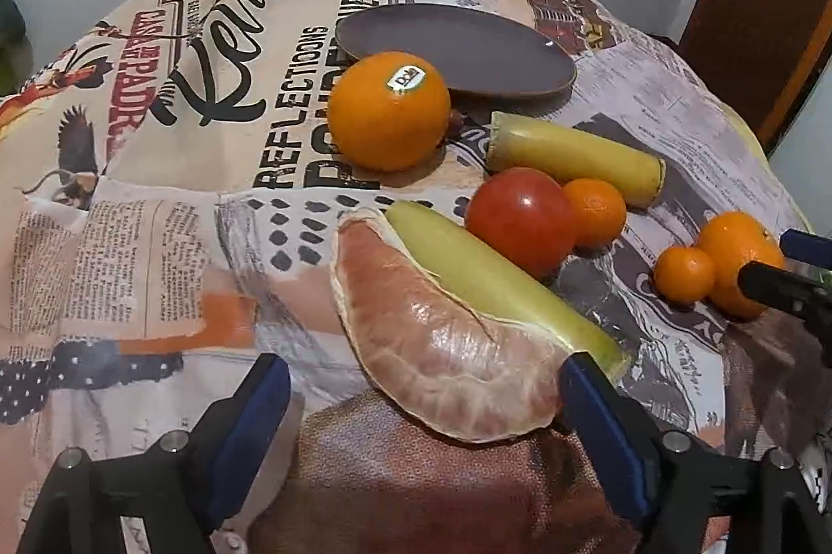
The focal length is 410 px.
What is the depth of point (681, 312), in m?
0.178
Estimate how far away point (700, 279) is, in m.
0.168
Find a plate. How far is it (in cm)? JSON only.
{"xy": [482, 53], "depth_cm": 31.4}
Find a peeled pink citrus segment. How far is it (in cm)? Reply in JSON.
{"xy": [475, 374], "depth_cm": 11.9}
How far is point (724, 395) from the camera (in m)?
0.135
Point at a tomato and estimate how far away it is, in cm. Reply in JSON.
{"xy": [522, 214], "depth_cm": 15.6}
